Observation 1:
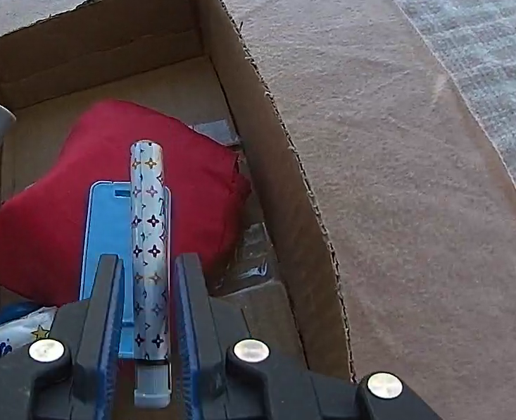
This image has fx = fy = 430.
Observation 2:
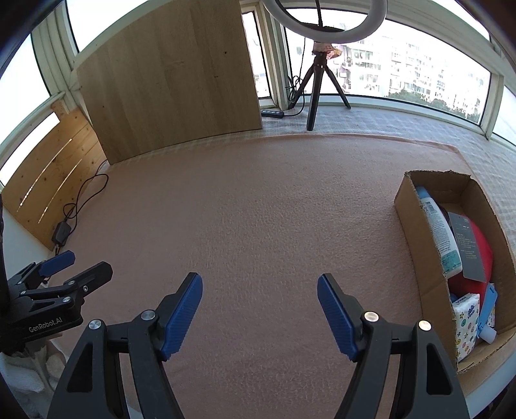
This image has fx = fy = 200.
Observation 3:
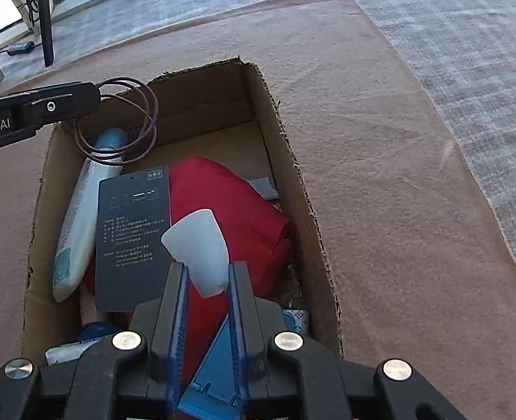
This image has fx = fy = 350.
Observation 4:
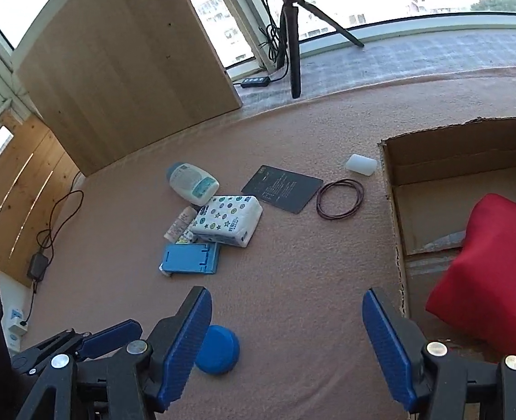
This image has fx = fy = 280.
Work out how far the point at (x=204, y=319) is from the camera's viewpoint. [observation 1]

Depth: 91 mm.

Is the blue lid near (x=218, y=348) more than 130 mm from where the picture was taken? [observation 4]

yep

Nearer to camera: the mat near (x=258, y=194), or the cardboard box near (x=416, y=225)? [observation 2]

The nearer one is the cardboard box.

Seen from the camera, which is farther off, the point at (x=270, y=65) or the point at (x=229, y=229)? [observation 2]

The point at (x=270, y=65), I'd say.

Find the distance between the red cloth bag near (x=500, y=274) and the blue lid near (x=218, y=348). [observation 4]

It's about 242 mm.

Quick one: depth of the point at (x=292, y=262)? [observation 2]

Approximately 239 mm.

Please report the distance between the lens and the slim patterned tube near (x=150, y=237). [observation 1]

Looks like 117 mm.

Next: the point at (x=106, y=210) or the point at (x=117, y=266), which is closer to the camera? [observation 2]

The point at (x=117, y=266) is nearer.

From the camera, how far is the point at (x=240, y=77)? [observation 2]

About 353 mm from the camera.

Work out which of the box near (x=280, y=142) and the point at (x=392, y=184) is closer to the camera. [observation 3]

Pretty sure it's the box near (x=280, y=142).

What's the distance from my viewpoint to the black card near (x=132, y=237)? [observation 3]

Estimated at 198 mm.

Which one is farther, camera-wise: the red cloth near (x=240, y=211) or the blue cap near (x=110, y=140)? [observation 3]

The blue cap is more distant.

